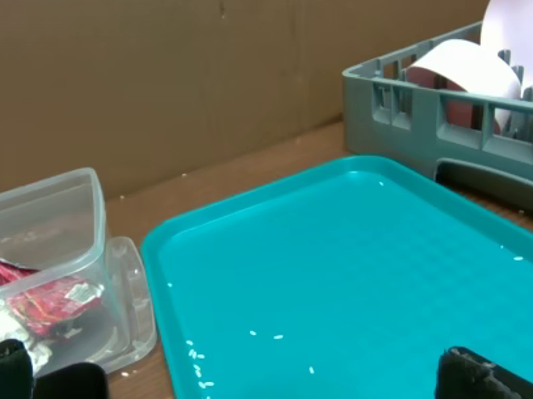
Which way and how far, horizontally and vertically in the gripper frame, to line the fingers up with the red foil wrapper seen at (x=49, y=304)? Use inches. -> left: 5.2 in / down: 4.6 in
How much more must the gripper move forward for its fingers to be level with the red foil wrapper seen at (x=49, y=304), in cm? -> about 17.0 cm
